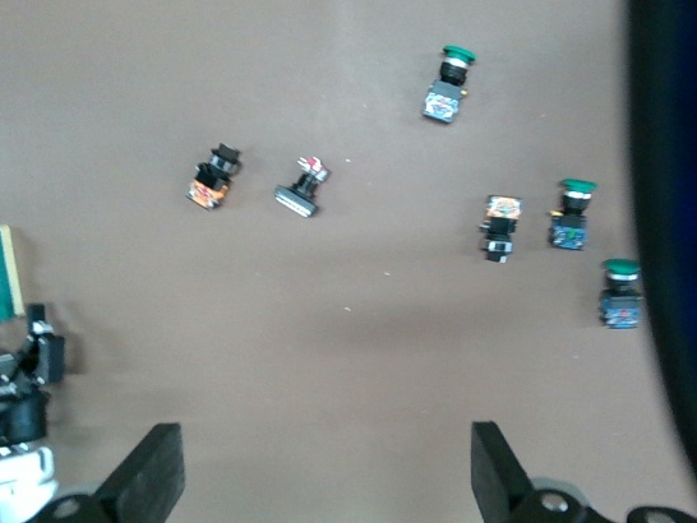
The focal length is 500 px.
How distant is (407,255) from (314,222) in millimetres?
121

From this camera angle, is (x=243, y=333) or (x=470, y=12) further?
(x=243, y=333)

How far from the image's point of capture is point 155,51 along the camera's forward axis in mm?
593

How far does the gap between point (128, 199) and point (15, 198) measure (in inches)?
6.00

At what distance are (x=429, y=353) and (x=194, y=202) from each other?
0.352 metres

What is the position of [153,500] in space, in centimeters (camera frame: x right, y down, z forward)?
(-5.2, 6.4, 13.2)

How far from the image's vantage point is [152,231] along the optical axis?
0.634 metres

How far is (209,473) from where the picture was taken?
0.691 m

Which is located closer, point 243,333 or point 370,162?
point 370,162

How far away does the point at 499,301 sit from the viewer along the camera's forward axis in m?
0.605

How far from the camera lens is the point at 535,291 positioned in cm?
59.8

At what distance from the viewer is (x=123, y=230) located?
25.10 inches

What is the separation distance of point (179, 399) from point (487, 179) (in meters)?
0.495

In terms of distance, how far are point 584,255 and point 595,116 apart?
0.531 feet

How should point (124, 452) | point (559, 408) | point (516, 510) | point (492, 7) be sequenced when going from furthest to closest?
point (124, 452), point (559, 408), point (492, 7), point (516, 510)

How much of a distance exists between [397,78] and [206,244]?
310 millimetres

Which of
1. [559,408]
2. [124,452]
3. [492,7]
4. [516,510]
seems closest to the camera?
[516,510]

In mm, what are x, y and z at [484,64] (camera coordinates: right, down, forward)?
(155, -226, 557)

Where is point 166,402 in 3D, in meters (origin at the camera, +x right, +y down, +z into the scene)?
(-0.248, 0.192, 0.677)

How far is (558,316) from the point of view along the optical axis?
60.1 cm

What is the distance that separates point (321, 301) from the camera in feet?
2.062

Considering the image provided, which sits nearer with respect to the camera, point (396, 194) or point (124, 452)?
point (396, 194)

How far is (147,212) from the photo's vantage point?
0.630m
